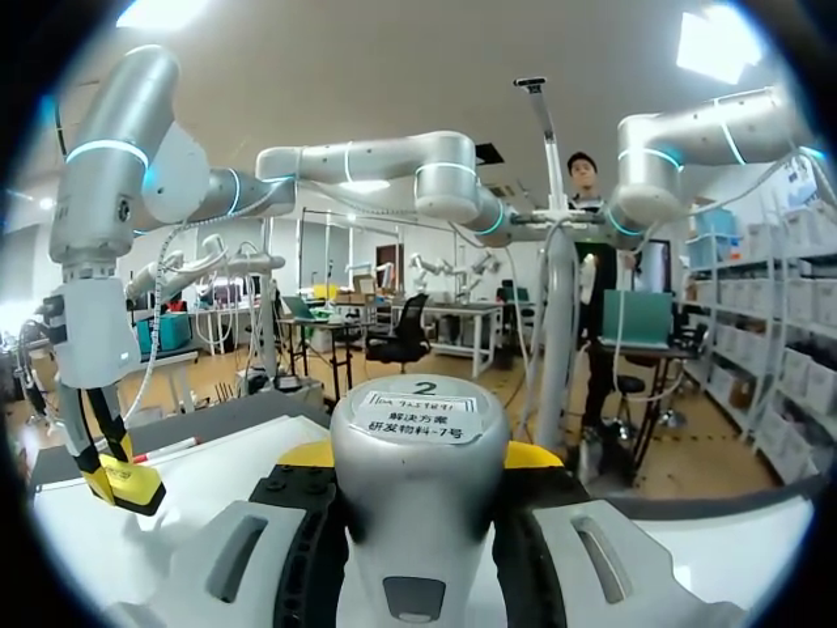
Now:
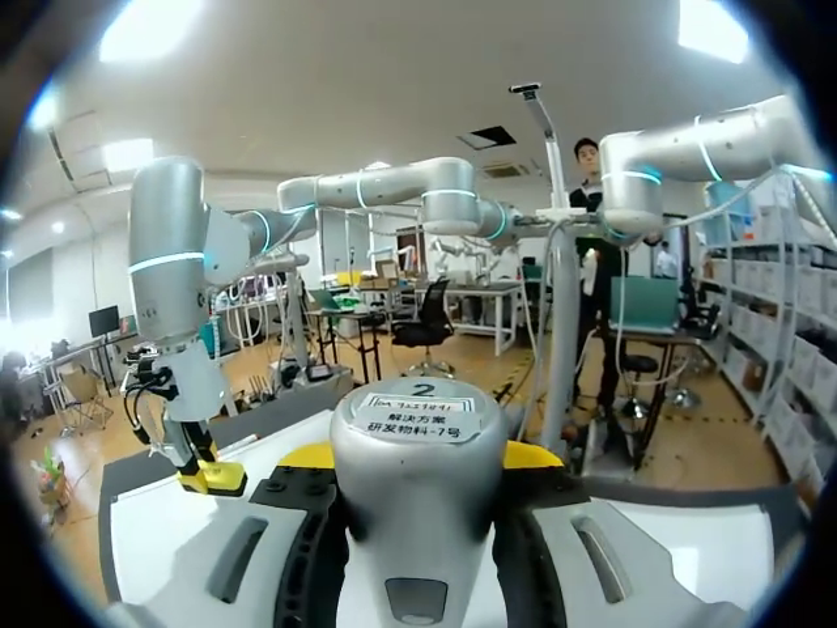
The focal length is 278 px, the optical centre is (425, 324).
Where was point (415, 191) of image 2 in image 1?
[409, 167]
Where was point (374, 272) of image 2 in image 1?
[351, 287]
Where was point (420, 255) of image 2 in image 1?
[398, 274]
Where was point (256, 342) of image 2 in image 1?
[226, 349]
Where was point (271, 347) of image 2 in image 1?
[240, 356]
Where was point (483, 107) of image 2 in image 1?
[475, 123]
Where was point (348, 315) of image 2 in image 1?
[322, 326]
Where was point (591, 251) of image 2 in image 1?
[590, 257]
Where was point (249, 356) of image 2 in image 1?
[217, 364]
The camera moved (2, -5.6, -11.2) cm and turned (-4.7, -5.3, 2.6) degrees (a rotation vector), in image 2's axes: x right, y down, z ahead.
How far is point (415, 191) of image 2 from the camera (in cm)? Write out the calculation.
Match in image 1: (409, 167)
Lens distortion: too large to triangulate
Estimated depth ≈ 57.2 cm
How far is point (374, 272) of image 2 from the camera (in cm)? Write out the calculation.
Match in image 1: (351, 287)
Lens distortion: small
Without the rotation = (351, 287) rotated by (4.7, 5.3, -2.6) degrees = (375, 267)
Disparity in y = 267 - 272 = -5 px, too small to triangulate
Estimated depth ≈ 461.9 cm
